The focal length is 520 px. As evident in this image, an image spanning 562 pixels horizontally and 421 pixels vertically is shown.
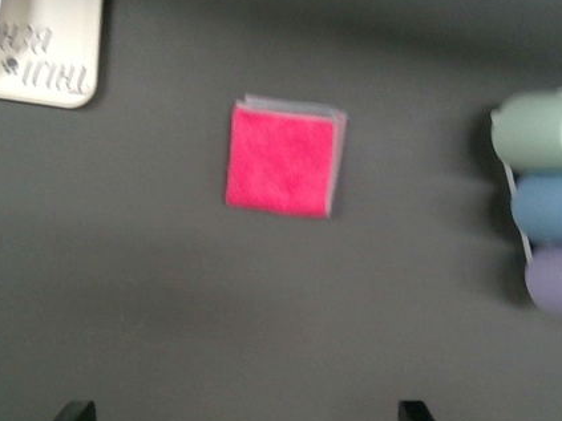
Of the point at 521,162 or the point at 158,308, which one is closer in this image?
the point at 521,162

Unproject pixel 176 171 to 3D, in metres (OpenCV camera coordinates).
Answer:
(-0.124, -0.045, 0.607)

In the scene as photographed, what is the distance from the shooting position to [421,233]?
599mm

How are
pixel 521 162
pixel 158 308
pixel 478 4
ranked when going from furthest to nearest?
pixel 158 308, pixel 478 4, pixel 521 162

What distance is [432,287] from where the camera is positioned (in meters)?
0.607

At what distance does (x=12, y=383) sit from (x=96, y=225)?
0.246 meters

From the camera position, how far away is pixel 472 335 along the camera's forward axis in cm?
61.2

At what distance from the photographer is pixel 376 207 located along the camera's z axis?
1.964 feet

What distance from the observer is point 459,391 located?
0.621m

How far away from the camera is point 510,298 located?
603mm

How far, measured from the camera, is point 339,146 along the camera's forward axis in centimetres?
58.3

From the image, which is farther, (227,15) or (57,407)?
(57,407)

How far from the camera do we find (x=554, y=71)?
568mm

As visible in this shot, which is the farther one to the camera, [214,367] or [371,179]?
[214,367]

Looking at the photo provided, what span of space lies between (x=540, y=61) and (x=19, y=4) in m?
0.586

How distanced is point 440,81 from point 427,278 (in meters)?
0.224

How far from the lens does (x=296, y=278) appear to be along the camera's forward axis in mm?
615

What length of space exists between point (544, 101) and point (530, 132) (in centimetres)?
2.9

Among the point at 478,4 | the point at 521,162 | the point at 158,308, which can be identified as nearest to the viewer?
the point at 521,162

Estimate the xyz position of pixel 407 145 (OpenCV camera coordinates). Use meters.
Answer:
(0.142, -0.073, 0.588)

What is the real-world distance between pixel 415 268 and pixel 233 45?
1.085ft

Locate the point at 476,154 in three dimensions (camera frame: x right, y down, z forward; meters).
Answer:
(0.219, -0.062, 0.585)

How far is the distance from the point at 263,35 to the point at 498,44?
0.840 ft
